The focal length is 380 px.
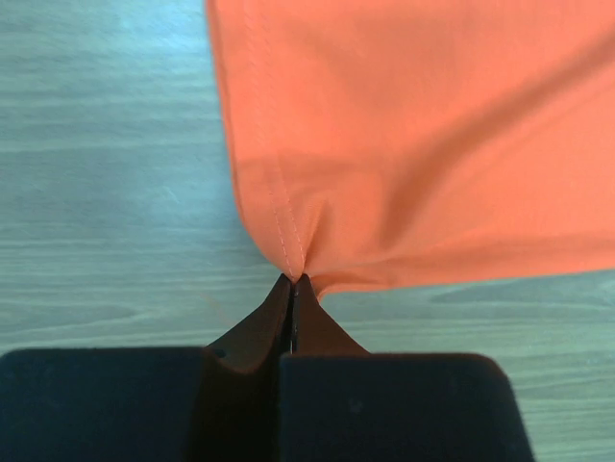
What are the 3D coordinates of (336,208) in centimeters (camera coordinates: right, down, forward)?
(1.2, -1.2, 16.6)

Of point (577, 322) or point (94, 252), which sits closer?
point (94, 252)

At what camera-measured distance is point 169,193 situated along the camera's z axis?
0.161 m

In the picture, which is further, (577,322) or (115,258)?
(577,322)

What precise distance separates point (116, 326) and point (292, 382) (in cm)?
18.9

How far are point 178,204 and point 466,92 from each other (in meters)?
0.128

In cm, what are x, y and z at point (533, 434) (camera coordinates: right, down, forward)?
(14.5, 12.8, 24.1)

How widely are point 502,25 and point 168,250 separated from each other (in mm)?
164

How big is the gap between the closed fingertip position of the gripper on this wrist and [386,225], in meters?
0.049

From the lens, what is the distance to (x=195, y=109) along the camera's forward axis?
0.146m

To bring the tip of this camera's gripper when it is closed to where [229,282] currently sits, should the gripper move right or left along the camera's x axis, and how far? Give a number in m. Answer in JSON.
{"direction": "left", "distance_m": 0.033}

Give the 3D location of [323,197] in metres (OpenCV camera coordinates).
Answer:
(0.006, -0.017, 0.164)

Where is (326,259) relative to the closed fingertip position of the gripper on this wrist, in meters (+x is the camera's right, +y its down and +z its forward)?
(0.013, -0.006, 0.022)

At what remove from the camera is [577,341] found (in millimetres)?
207

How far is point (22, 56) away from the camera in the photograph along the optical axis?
13.6 cm

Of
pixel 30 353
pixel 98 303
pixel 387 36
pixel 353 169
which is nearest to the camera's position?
pixel 30 353

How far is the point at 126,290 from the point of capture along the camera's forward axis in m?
0.181

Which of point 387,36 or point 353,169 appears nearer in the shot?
point 387,36

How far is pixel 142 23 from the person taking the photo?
0.133 meters

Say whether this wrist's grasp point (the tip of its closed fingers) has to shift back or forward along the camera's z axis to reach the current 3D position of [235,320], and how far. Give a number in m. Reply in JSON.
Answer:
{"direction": "forward", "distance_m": 0.041}

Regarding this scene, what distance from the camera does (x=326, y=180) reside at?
0.161 m

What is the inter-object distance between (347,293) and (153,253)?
3.70 inches

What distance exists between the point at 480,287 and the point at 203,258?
13.7cm

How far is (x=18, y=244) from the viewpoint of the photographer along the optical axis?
0.551 ft

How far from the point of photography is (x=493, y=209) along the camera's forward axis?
16.7 centimetres

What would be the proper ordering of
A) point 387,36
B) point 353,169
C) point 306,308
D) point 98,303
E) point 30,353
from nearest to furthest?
point 30,353
point 306,308
point 387,36
point 353,169
point 98,303

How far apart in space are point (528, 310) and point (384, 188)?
107mm
